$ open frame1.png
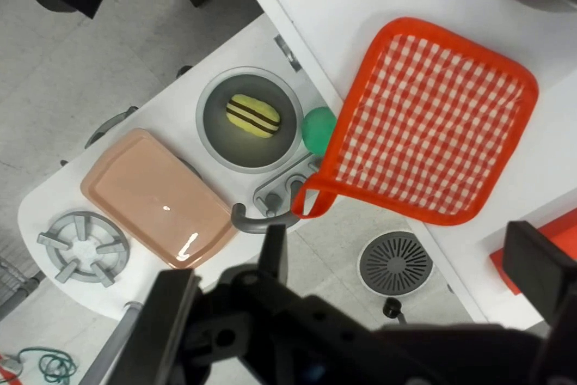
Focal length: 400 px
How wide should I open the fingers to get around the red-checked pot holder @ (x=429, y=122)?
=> A grasp on the red-checked pot holder @ (x=429, y=122) requires a jaw opening of about 104 mm.
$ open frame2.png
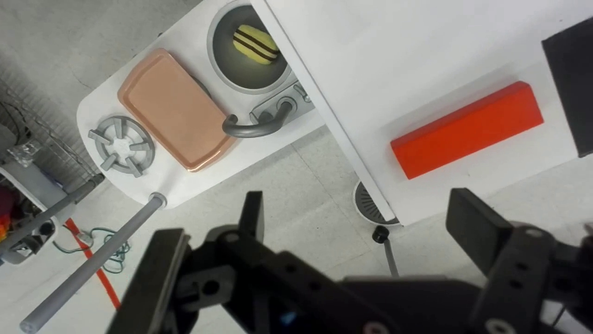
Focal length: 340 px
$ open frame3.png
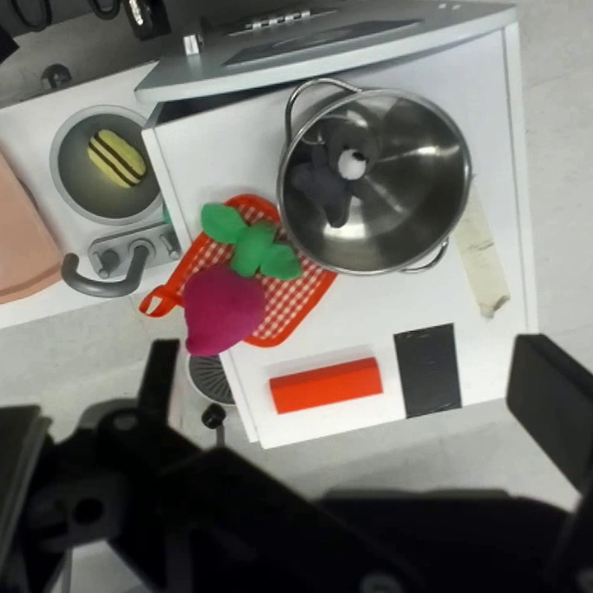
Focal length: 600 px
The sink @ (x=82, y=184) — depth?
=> The scene depth at the sink @ (x=82, y=184) is 822 mm.
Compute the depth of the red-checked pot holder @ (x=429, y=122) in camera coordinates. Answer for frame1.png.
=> The scene depth at the red-checked pot holder @ (x=429, y=122) is 230 mm.
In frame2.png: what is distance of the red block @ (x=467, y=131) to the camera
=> The distance from the camera to the red block @ (x=467, y=131) comes out to 229 mm.
